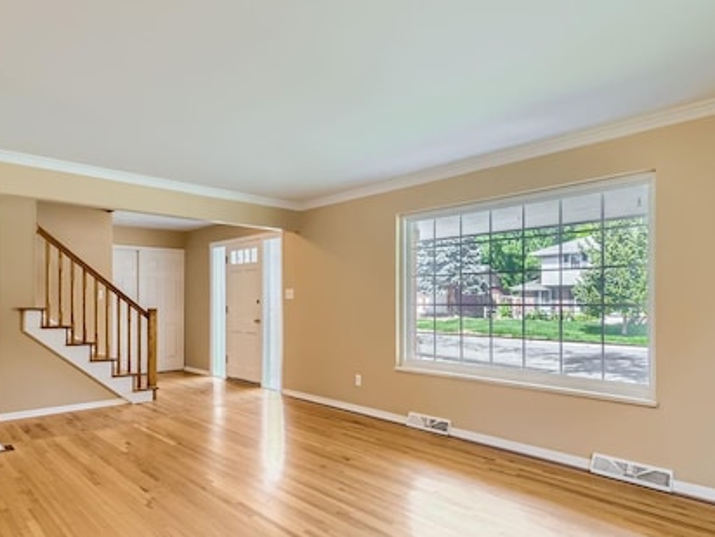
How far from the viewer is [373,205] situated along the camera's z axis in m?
5.31

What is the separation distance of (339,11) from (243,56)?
1.97ft

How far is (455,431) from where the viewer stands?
4.40m

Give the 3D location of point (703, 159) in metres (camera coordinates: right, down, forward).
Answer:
(2.17, -0.68, 3.25)

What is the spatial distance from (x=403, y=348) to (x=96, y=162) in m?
3.34

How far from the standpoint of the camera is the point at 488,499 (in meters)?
3.03

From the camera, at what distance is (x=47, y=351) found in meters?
5.16

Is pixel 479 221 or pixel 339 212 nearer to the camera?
pixel 479 221

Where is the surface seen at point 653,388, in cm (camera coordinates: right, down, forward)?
(201, 83, 339)

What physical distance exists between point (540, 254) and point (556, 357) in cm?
83

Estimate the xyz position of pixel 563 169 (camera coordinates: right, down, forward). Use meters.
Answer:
(1.56, -0.74, 3.89)

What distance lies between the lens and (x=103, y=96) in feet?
9.61

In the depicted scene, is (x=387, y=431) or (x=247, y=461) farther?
(x=387, y=431)

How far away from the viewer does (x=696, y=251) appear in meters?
3.23

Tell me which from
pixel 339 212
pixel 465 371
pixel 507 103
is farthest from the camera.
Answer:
pixel 339 212

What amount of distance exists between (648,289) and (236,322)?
5624mm

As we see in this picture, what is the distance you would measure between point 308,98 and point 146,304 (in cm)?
606

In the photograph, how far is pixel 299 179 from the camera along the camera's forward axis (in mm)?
5025

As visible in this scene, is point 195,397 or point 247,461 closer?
point 247,461

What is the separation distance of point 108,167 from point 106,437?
2447 millimetres

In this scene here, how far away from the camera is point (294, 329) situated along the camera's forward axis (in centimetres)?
615

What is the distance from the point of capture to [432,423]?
4.56 metres

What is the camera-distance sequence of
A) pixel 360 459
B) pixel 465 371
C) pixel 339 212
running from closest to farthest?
pixel 360 459
pixel 465 371
pixel 339 212
